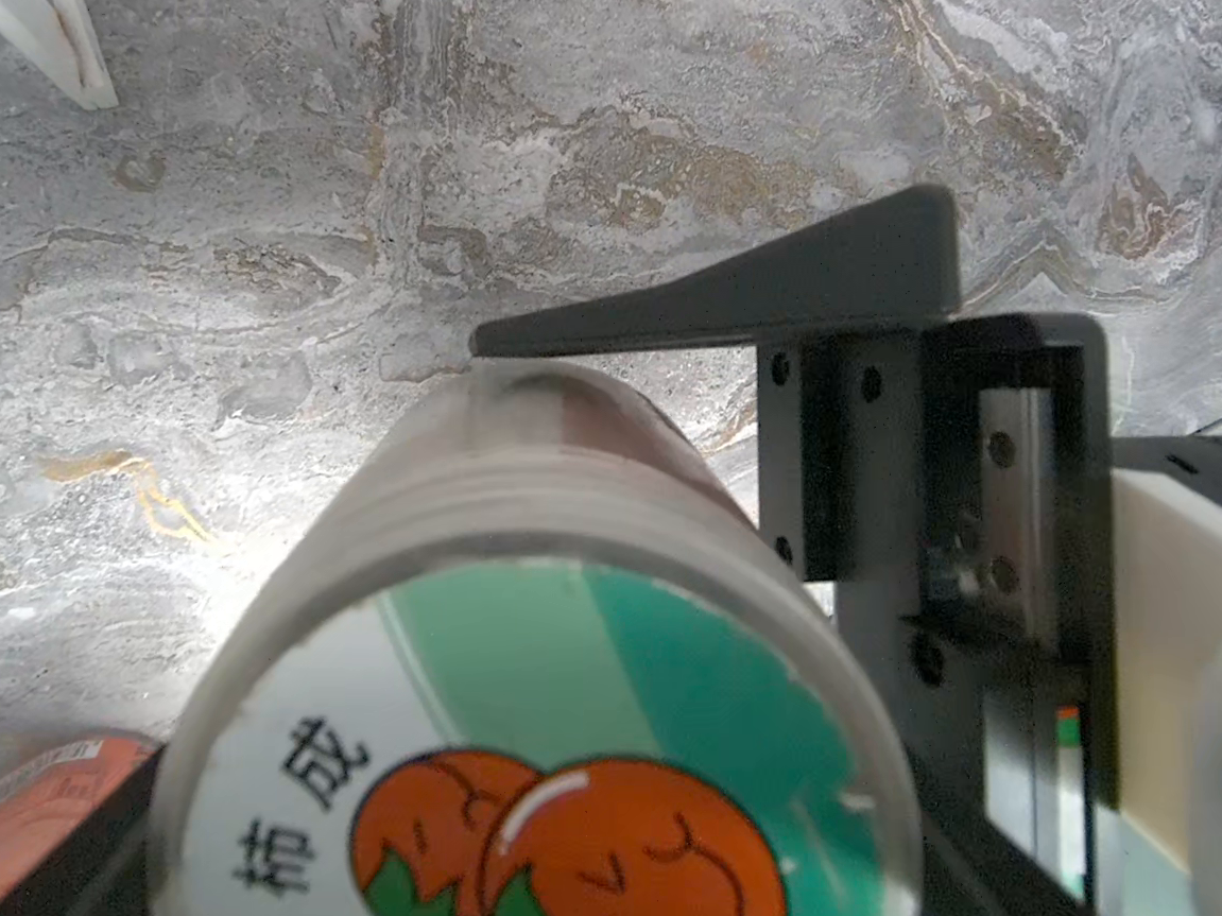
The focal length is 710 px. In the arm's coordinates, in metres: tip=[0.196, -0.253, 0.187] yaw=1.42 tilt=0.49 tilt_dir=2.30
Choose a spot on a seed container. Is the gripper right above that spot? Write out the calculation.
Seed container: pixel (525, 809)
Where the gripper would land: (534, 784)
Offset right in the picture ≈ -0.011 m
Offset up in the picture ≈ 0.020 m (measured in the arm's xy plane; from this camera angle, the point appears below the landing spot)
Picture right, in the arm's axes = (cos(yaw), sin(yaw)) = (cos(1.42), sin(1.42)) = (0.150, 0.989)
Picture up, in the arm's axes = (-sin(yaw), cos(yaw)) = (-0.989, 0.150)
Move = offset right × picture right + offset up × picture up = -0.011 × (0.150, 0.989) + 0.020 × (-0.989, 0.150) = (-0.021, -0.008) m
Target = tip + move = (0.196, -0.253) + (-0.021, -0.008) = (0.175, -0.261) m
Length of the move = √((-0.021)² + (-0.008)²) = 0.022 m
Lined up (within 0.02 m)? 0.022 ≥ 0.02, so no
